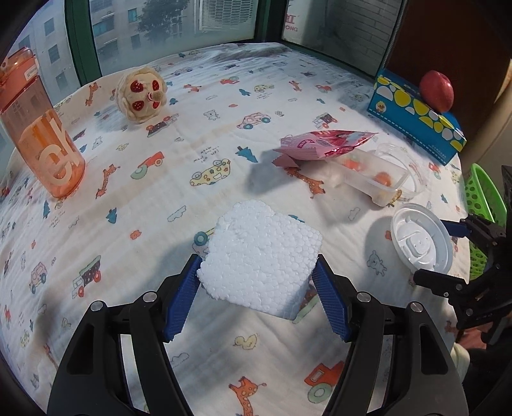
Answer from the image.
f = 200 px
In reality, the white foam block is 6.0 centimetres wide.
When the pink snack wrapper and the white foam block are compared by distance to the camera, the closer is the white foam block.
